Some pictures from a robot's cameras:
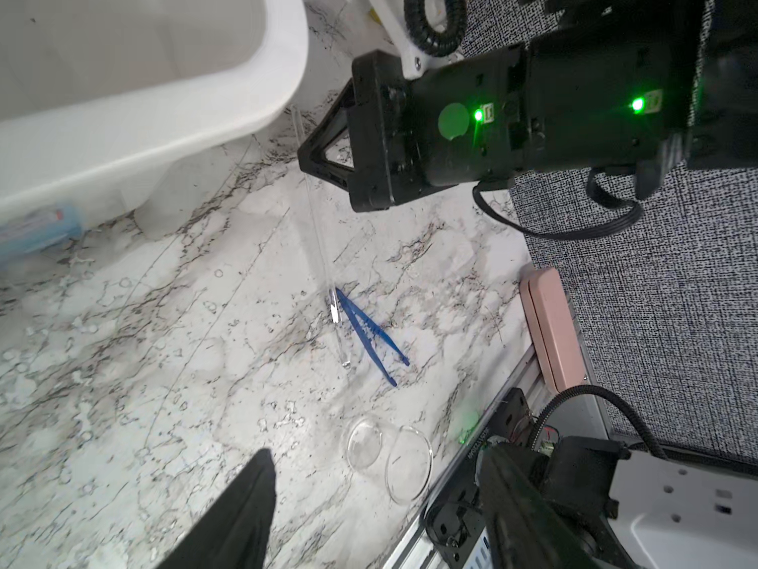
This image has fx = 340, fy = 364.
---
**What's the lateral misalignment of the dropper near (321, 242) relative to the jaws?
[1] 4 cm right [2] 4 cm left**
[2] 4 cm left

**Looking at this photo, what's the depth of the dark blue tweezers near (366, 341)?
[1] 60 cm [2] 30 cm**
[2] 30 cm

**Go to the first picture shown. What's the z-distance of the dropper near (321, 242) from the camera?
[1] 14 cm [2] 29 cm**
[2] 29 cm

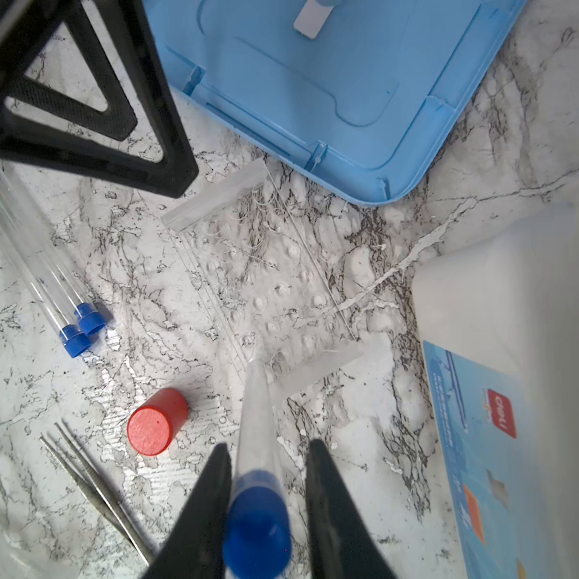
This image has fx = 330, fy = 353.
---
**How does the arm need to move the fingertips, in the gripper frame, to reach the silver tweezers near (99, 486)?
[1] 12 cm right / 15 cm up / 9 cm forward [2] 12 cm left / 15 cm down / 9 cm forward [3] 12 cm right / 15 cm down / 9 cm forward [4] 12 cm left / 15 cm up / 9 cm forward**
[2] 12 cm left / 15 cm down / 9 cm forward

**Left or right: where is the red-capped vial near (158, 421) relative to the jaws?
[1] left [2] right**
[1] left

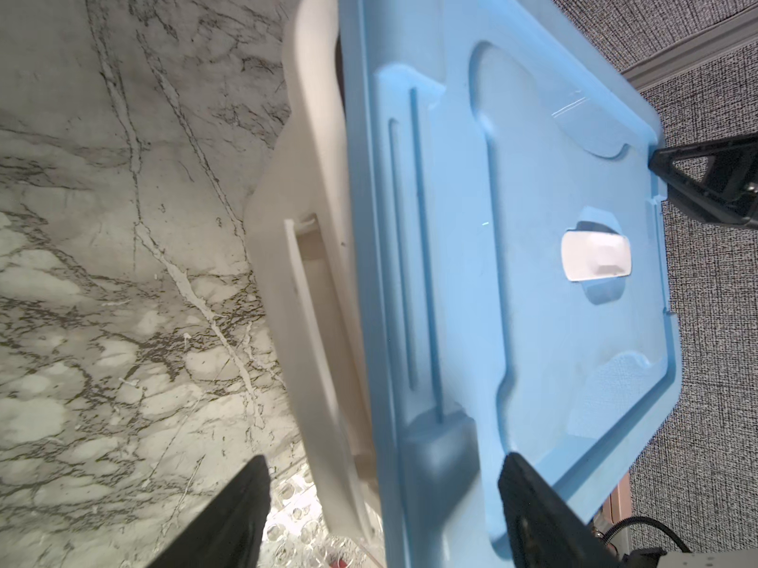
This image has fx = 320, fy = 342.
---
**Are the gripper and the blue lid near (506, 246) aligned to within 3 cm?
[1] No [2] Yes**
[1] No

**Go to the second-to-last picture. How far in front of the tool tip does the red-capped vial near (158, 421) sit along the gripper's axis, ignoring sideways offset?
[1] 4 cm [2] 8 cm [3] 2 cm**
[2] 8 cm

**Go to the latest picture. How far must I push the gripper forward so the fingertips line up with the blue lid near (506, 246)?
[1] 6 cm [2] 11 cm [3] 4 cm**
[1] 6 cm

